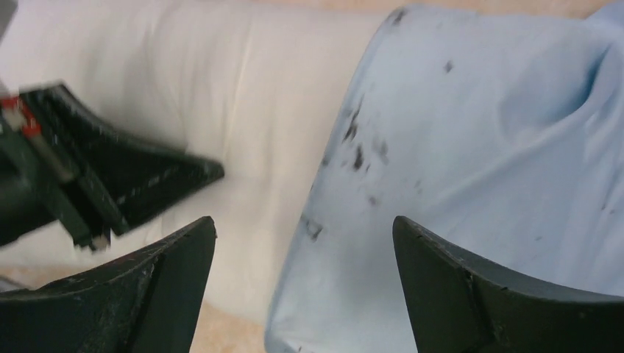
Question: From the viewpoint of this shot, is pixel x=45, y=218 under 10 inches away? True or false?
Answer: True.

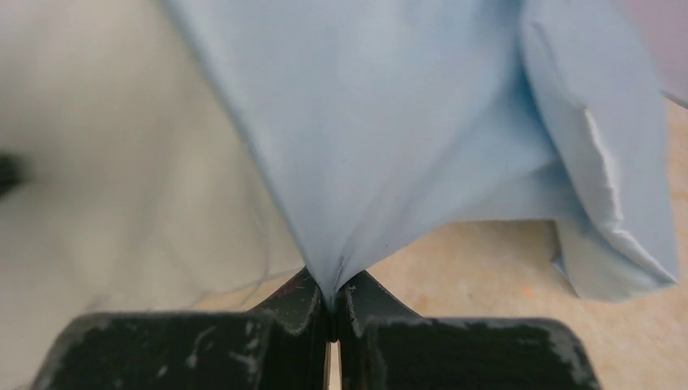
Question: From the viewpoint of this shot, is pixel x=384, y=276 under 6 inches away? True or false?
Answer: False.

